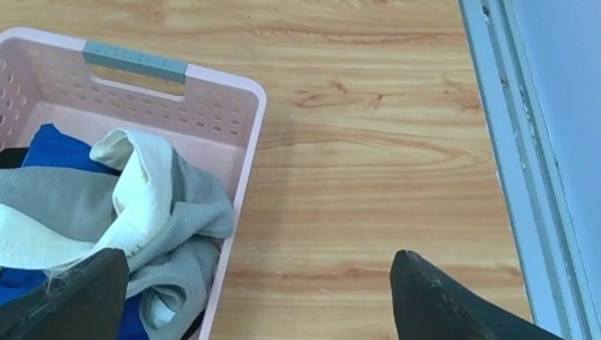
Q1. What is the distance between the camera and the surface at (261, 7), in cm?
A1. 58.2 cm

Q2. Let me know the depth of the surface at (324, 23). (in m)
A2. 0.584 m

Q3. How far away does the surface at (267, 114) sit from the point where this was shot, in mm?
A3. 526 mm

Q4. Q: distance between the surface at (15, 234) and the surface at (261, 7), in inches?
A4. 14.2 in

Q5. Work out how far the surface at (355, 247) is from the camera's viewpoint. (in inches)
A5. 18.8 in

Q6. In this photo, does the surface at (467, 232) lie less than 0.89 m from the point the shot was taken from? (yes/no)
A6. yes

